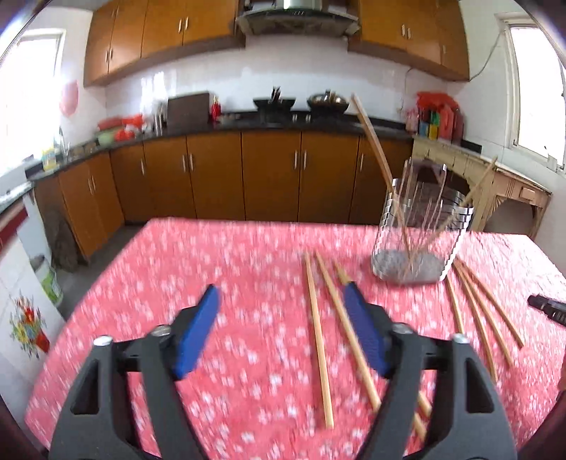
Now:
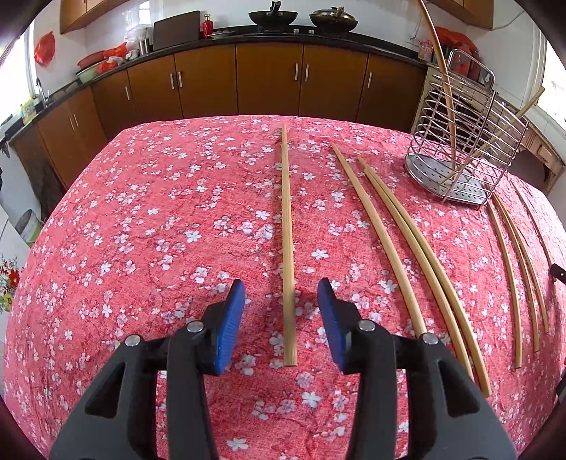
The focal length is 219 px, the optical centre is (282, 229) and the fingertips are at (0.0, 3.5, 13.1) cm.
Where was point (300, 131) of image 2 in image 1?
[293, 240]
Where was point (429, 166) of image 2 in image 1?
[390, 259]
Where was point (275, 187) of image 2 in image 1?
[274, 291]
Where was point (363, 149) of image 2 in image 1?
[340, 253]
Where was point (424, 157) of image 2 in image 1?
[388, 252]
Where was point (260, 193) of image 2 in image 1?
[264, 295]
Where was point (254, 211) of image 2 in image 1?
[261, 310]
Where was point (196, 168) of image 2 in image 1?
[218, 271]
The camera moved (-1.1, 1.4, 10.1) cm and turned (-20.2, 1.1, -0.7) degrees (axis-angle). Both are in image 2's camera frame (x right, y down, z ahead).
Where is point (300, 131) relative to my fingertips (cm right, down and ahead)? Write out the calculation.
In image 1: (293, 240)
Lens distortion: too large to triangulate
Depth by eye ≈ 25.9 cm
Right of the camera ≈ 2.3 cm
Down from the camera ≈ -12.5 cm
From the fingertips = (right, down, depth) − fingertips = (2.3, -12.5, 25.9) − (0.0, 3.5, 13.1) = (2.3, -16.0, 12.8) cm
Between the fingers? no
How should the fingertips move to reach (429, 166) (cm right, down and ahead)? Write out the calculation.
In image 1: (390, 259)
Lens distortion: too large to triangulate
Depth by eye ≈ 20.3 cm
Right of the camera ≈ 17.0 cm
Down from the camera ≈ -7.3 cm
From the fingertips = (right, down, depth) − fingertips = (17.0, -7.3, 20.3) − (0.0, 3.5, 13.1) = (17.0, -10.8, 7.2) cm
Between the fingers? no
